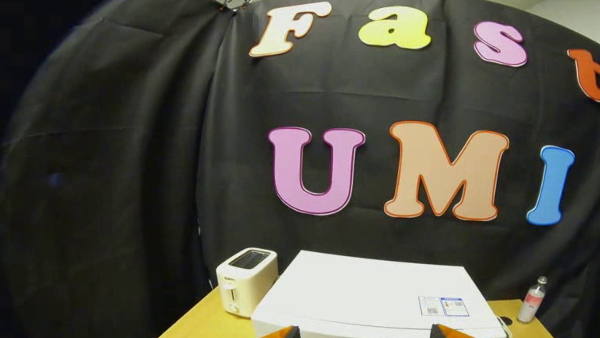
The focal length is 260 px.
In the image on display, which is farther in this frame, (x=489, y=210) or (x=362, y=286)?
(x=489, y=210)

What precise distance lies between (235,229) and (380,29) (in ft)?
2.941

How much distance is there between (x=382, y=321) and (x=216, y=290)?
0.619 m

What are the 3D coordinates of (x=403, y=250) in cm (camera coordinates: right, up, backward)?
(28.2, -25.5, -62.5)

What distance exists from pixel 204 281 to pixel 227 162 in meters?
0.532

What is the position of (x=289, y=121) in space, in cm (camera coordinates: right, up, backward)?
(-3.8, 17.1, -79.5)

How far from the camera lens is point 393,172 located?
2.116 feet

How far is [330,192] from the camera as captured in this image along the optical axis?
724 millimetres

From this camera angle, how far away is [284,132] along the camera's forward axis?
0.799 m

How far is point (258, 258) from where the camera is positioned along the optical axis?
676mm

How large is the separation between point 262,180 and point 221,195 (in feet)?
0.542

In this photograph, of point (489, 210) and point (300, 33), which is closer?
point (489, 210)

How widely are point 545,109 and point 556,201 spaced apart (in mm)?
338

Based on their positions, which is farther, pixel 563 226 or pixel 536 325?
pixel 563 226

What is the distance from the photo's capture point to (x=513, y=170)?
0.526 metres

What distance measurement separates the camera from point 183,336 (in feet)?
1.513

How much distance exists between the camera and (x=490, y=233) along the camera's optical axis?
52.8 cm

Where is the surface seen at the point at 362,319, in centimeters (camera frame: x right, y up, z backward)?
(7.7, -23.6, -28.7)

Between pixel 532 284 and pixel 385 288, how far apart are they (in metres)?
0.583

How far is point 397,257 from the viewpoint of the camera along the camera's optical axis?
63.1 cm

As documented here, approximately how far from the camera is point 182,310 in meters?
0.751
